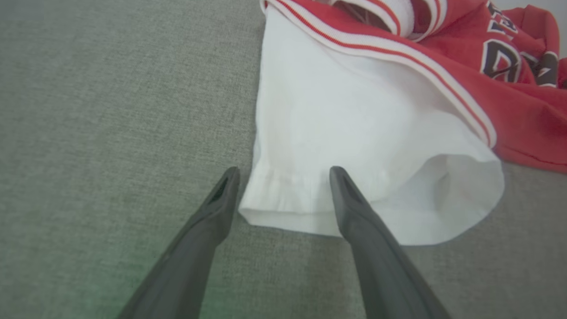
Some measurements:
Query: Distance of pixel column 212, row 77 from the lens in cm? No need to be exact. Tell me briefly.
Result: It's 13 centimeters away.
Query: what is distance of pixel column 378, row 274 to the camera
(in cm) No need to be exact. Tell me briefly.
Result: Looks like 6 centimeters.
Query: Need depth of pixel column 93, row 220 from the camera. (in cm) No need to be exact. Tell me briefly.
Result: 9 centimeters or so.
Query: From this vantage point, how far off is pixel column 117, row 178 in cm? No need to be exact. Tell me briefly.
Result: About 9 centimeters.
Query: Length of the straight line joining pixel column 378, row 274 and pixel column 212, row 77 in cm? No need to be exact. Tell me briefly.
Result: Best guess: 12 centimeters.
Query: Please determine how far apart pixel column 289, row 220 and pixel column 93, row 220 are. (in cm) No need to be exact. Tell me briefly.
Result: I get 8 centimeters.
